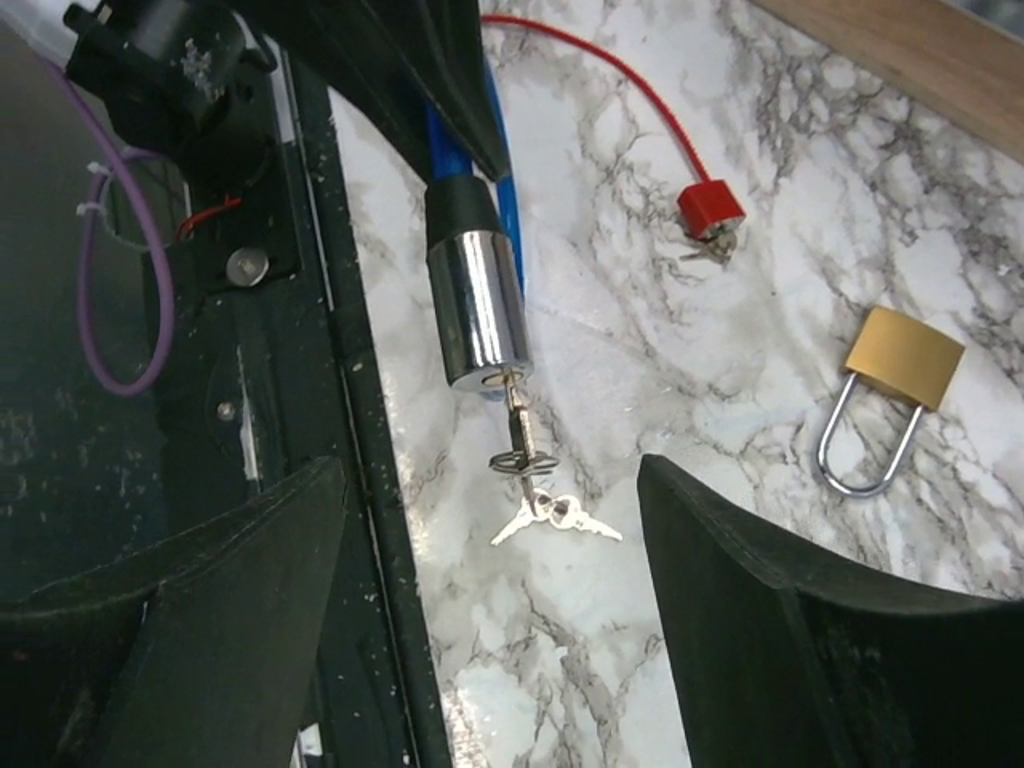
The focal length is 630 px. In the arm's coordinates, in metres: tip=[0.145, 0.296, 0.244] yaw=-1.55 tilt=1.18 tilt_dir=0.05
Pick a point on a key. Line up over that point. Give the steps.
Key: pixel (567, 512)
Spot straight below the gripper: (538, 539)
Gap right in the picture ~ 0.017 m
Gap up in the picture ~ 0.016 m
Picture right, in the arm's axes = (cos(yaw), sin(yaw)) = (cos(-1.55), sin(-1.55)) = (0.021, -1.000)
Picture up, in the arm's axes = (-sin(yaw), cos(yaw)) = (1.000, 0.021)
Move = gap right * picture right + gap up * picture up = 0.017 * (0.021, -1.000) + 0.016 * (1.000, 0.021) = (0.016, -0.017) m
New position = tip + move = (0.145, 0.296) + (0.016, -0.017) = (0.161, 0.279) m
Distance to move = sqrt(0.016**2 + (-0.017)**2) = 0.023 m
Already lined up (within 0.02 m)? 0.023 >= 0.02, so no
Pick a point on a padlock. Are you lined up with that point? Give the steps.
Padlock: pixel (908, 360)
Spot straight below the gripper: (538, 539)
Gap right in the picture ~ 0.220 m
Gap up in the picture ~ 0.096 m
Picture right, in the arm's axes = (cos(yaw), sin(yaw)) = (cos(-1.55), sin(-1.55)) = (0.021, -1.000)
Picture up, in the arm's axes = (-sin(yaw), cos(yaw)) = (1.000, 0.021)
Move = gap right * picture right + gap up * picture up = 0.220 * (0.021, -1.000) + 0.096 * (1.000, 0.021) = (0.101, -0.218) m
New position = tip + move = (0.145, 0.296) + (0.101, -0.218) = (0.246, 0.078) m
Distance to move = sqrt(0.101**2 + (-0.218)**2) = 0.240 m
Lined up (within 0.02 m)? 0.240 >= 0.02, so no
